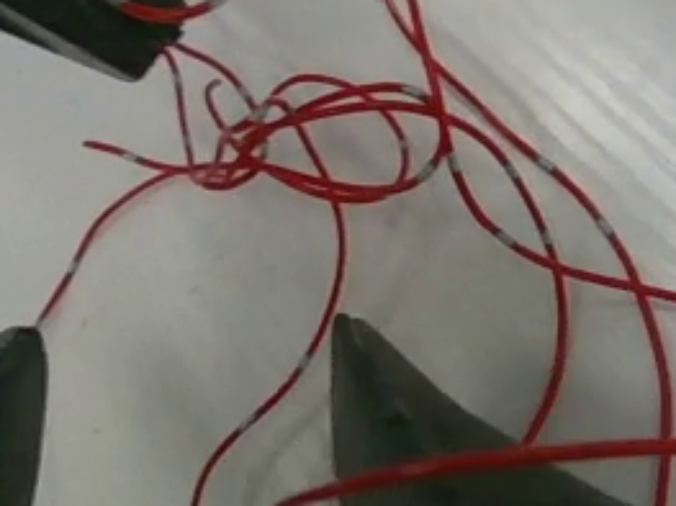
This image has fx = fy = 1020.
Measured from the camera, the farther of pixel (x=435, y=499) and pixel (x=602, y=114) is pixel (x=602, y=114).
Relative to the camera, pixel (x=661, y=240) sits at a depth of 16.2 centimetres.
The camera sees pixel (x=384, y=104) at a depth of 19.0 centimetres.
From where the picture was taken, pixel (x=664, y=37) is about 17.1 centimetres away.
